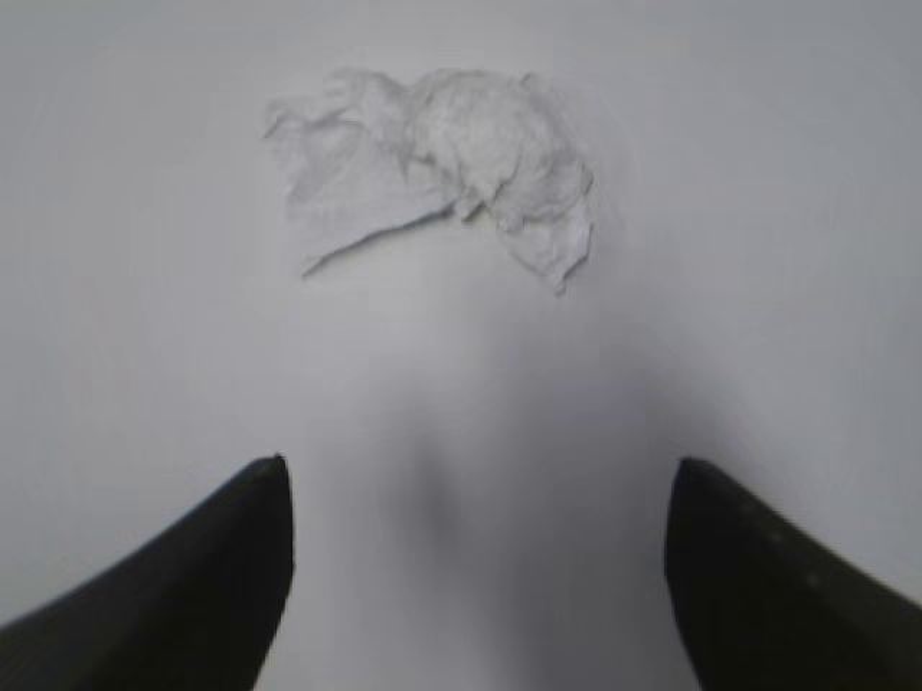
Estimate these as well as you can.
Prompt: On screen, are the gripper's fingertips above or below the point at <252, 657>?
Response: above

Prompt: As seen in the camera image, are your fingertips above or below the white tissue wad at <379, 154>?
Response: below

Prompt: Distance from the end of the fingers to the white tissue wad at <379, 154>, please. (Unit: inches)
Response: 5.9 inches

